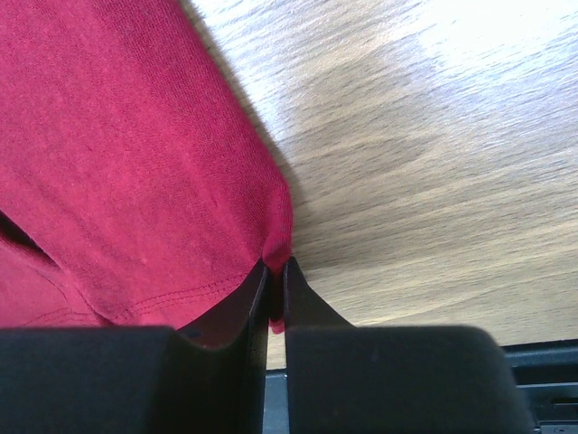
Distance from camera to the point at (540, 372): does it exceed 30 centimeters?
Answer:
No.
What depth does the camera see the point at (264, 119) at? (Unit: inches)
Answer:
Its depth is about 4.4 inches.
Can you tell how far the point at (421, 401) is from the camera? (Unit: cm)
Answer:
Roughly 3.0 centimeters.
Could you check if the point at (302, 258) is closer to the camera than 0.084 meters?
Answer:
No.
